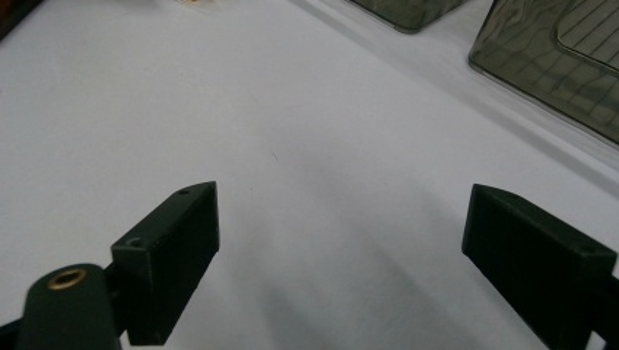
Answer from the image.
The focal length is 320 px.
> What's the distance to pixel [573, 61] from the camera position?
Approx. 151 millimetres.
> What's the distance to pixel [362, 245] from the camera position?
Approx. 126 millimetres.
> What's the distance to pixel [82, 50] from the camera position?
Approx. 196 millimetres.
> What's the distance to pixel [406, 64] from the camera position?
Approx. 190 millimetres.
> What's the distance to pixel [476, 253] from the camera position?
Approx. 90 millimetres.
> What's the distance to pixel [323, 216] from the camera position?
Approx. 133 millimetres.
